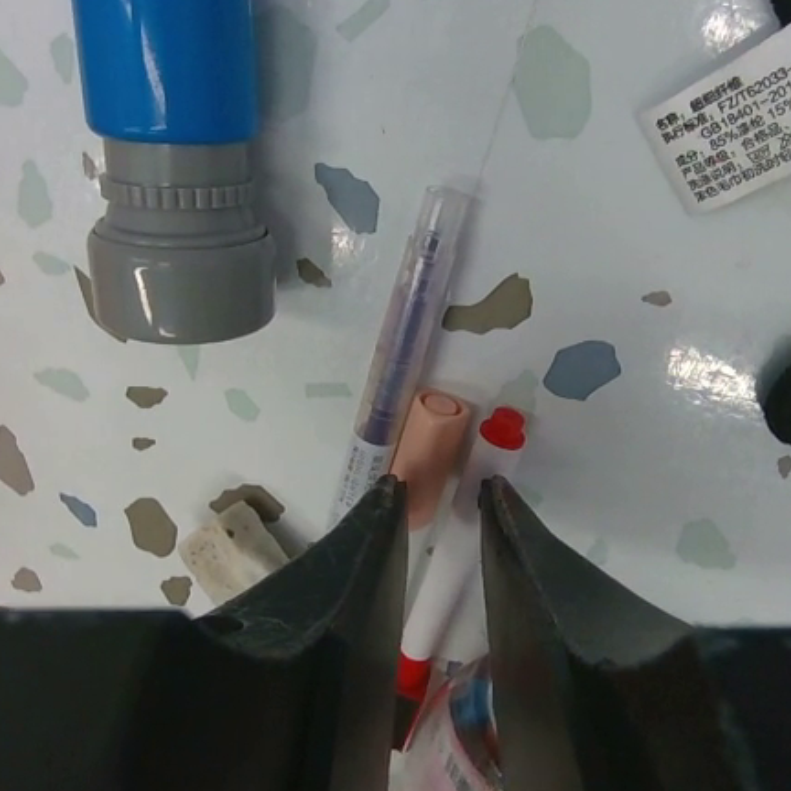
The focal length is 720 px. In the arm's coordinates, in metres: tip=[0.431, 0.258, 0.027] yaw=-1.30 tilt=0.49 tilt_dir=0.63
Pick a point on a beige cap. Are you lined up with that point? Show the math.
Beige cap: pixel (440, 414)
Spot straight below the gripper: (444, 476)
Gap right in the image ≈ 0.000 m
Gap up in the image ≈ 0.016 m
Image right, in the arm's axes = (cos(yaw), sin(yaw)) = (cos(-1.30), sin(-1.30)) = (0.267, -0.964)
Image up, in the arm's axes = (-sin(yaw), cos(yaw)) = (0.964, 0.267)
Move = gap right × image right + gap up × image up = 0.000 × (0.267, -0.964) + 0.016 × (0.964, 0.267) = (0.015, 0.004) m
Target = tip + move = (0.431, 0.258) + (0.015, 0.004) = (0.446, 0.262) m
Distance to move = √(0.015² + 0.004²) = 0.016 m
Lined up (within 0.02 m)? 0.016 < 0.02, so yes
